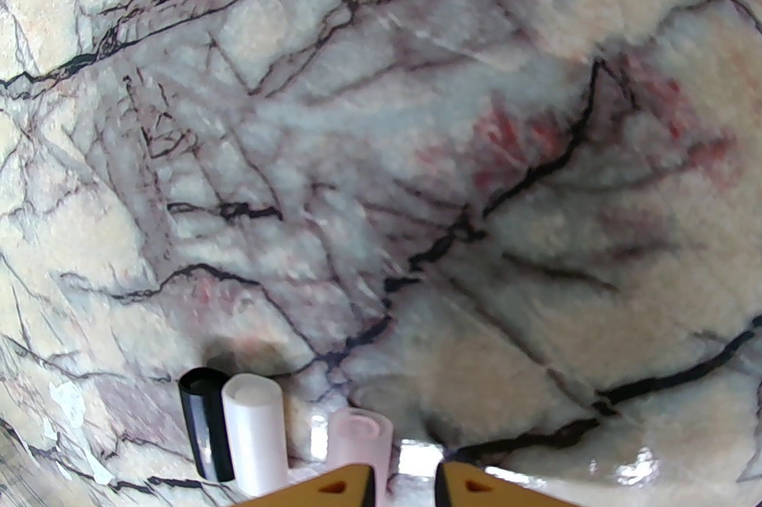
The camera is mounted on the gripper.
### If a marble started at the white cap @ 255,430 and rolled straight toward the right edge of the photo, would it cross the photo's centre line?
Yes.

### Sweeping your eyes across the image from right to left, which do you reach first, the black cap @ 207,425 or the pink cap @ 358,437?
The pink cap.

### If a hook dragged the black cap @ 207,425 horizontally until it lined up with the picture's centre, would it move right or left?
Right.

